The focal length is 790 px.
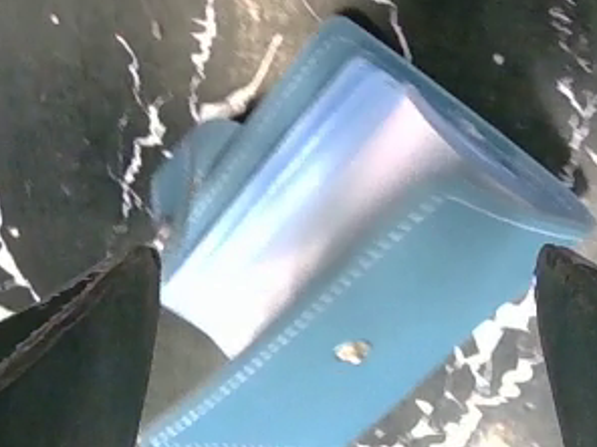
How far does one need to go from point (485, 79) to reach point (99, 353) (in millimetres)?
120

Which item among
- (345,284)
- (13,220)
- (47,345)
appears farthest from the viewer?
(13,220)

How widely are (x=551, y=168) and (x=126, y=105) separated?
11.6 centimetres

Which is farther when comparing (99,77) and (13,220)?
(13,220)

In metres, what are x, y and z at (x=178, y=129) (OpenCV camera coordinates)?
(-0.033, -0.026, 0.220)

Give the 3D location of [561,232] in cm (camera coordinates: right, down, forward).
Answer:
(6.1, 0.2, 17.8)

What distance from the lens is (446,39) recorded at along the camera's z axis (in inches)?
7.51

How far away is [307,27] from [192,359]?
0.11 m

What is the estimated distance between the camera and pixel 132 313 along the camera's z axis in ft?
0.44

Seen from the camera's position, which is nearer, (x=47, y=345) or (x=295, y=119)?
(x=47, y=345)

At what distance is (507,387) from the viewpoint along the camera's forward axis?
0.23m

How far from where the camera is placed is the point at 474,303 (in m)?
0.19

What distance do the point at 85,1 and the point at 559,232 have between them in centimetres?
13.5

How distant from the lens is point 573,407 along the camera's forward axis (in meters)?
0.12

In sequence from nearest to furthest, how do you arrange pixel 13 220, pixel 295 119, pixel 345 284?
1. pixel 345 284
2. pixel 295 119
3. pixel 13 220

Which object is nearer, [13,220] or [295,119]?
[295,119]

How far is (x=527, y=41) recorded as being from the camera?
186mm

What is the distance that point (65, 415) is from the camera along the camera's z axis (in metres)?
0.10

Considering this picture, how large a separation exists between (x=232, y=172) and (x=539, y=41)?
0.273 feet

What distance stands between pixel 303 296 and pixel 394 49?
2.60 inches

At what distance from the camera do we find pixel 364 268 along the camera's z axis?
0.17 metres

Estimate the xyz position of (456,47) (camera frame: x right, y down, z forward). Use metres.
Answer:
(0.039, -0.044, 0.191)

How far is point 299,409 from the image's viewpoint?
201 mm
